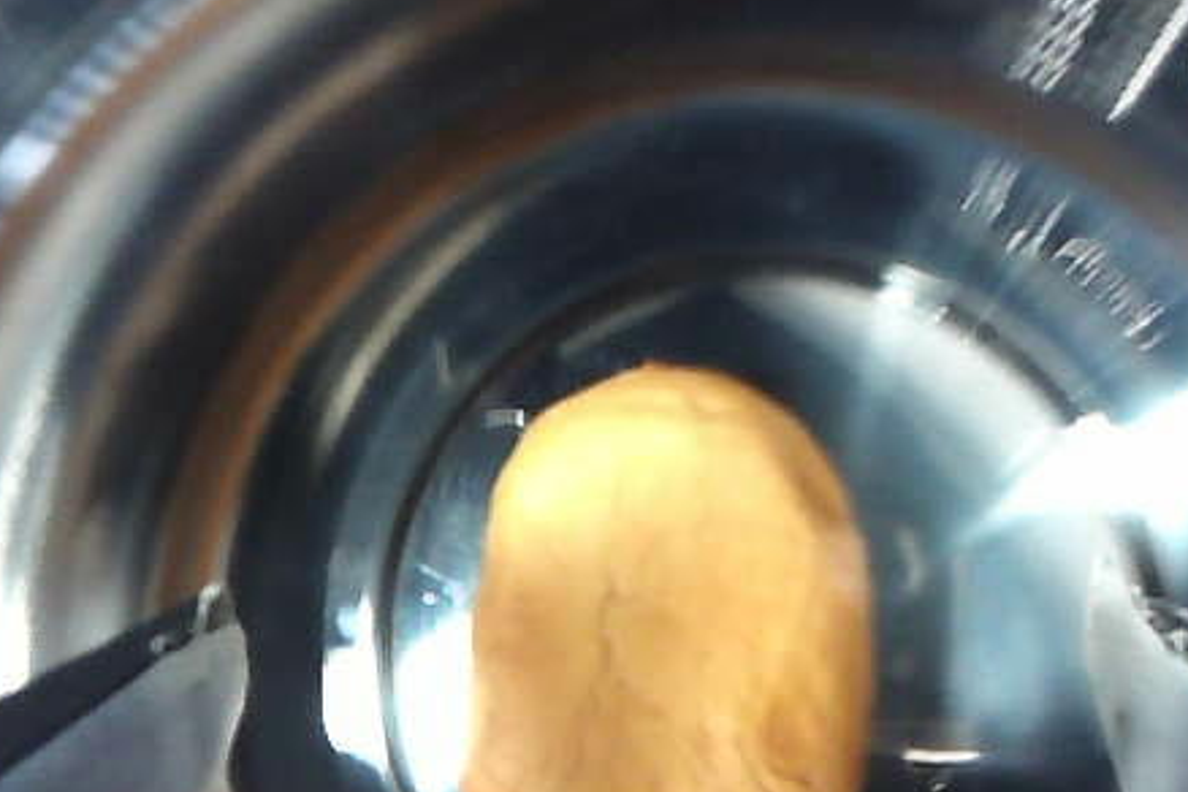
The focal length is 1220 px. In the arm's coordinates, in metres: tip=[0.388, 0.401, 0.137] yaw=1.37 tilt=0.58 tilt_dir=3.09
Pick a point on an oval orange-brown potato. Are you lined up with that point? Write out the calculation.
Oval orange-brown potato: at (660, 676)
Where the gripper would land: (674, 622)
Offset right in the image: about 0.000 m
Offset up in the image: about -0.005 m
Image right, in the arm's axes = (cos(yaw), sin(yaw)) = (cos(1.37), sin(1.37)) = (0.199, 0.980)
Image up, in the arm's axes = (-sin(yaw), cos(yaw)) = (-0.980, 0.199)
Move = offset right * image right + offset up * image up = 0.000 * (0.199, 0.980) + (-0.005) * (-0.980, 0.199) = (0.005, -0.001) m
Goal = tip + move = (0.388, 0.401) + (0.005, -0.001) = (0.393, 0.400) m
Distance to move = sqrt(0.005^2 + (-0.001)^2) = 0.005 m
Lined up (within 0.02 m)? 0.005 < 0.02, so yes
